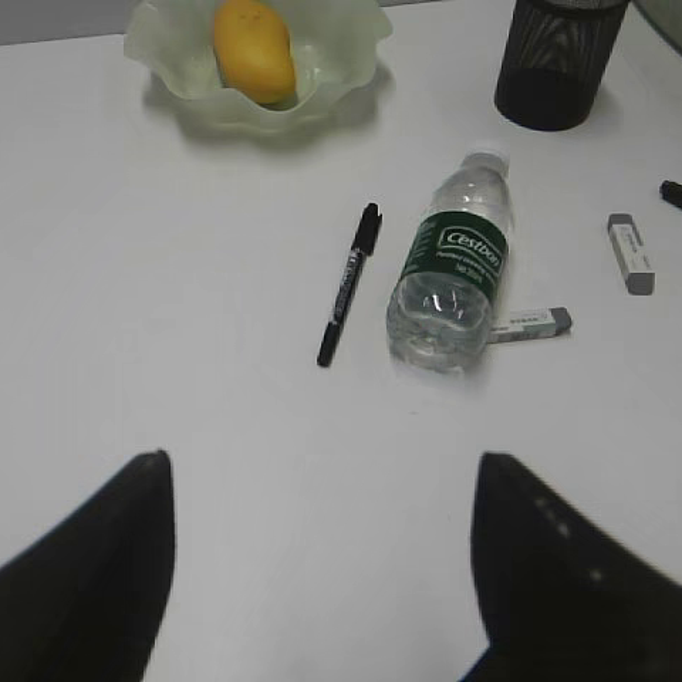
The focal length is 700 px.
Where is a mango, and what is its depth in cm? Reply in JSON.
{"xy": [253, 49], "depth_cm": 55.2}
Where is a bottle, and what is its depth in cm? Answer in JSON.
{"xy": [453, 273], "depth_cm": 39.1}
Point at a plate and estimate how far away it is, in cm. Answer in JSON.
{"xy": [334, 58], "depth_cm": 61.7}
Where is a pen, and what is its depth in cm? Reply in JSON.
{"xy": [348, 282], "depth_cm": 45.1}
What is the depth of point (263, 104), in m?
0.569
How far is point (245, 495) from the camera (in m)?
0.369
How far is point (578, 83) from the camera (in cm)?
53.2
